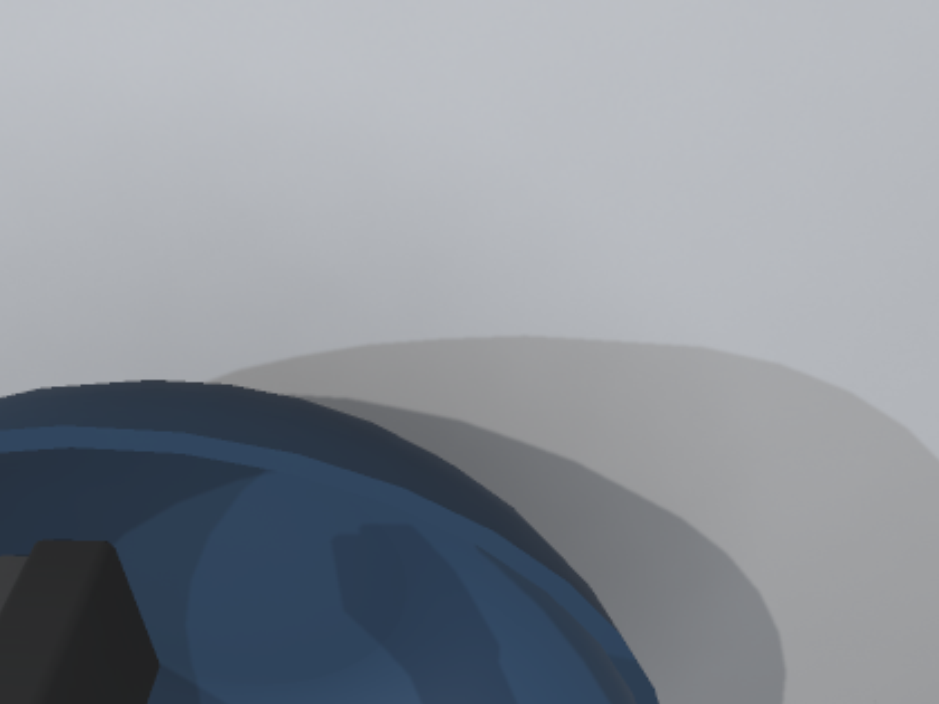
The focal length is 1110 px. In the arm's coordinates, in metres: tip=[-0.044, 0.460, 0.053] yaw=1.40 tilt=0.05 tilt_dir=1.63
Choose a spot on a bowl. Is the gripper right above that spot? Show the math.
Bowl: pixel (291, 685)
Going straight down, the gripper lands at: (556, 358)
Offset right in the image ≈ -0.051 m
Offset up in the image ≈ -0.072 m
Image right, in the arm's axes = (cos(yaw), sin(yaw)) = (cos(1.40), sin(1.40)) = (0.170, 0.985)
Image up, in the arm's axes = (-sin(yaw), cos(yaw)) = (-0.985, 0.170)
Move = offset right × image right + offset up × image up = -0.051 × (0.170, 0.985) + (-0.072) × (-0.985, 0.170) = (0.062, -0.062) m
Goal = tip + move = (-0.044, 0.460) + (0.062, -0.062) = (0.018, 0.398) m
Distance to move = √(0.062² + (-0.062)²) = 0.088 m
Lined up (within 0.02 m)? 0.088 ≥ 0.02, so no
